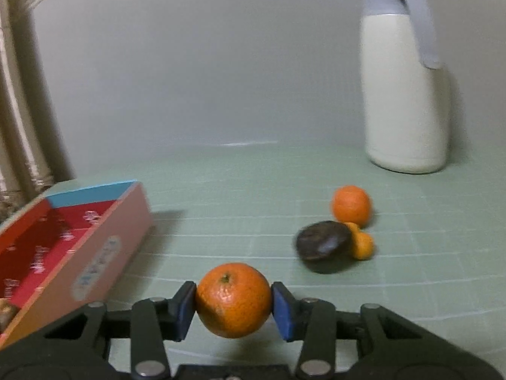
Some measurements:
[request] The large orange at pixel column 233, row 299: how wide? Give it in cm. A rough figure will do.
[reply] Looks like 3 centimetres.
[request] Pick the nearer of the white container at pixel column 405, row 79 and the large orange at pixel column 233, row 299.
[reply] It looks like the large orange is nearer.
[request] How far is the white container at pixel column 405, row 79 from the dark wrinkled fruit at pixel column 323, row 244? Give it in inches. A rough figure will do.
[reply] Somewhere around 10 inches.
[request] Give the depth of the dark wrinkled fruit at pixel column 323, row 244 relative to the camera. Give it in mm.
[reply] 198 millimetres, roughly.
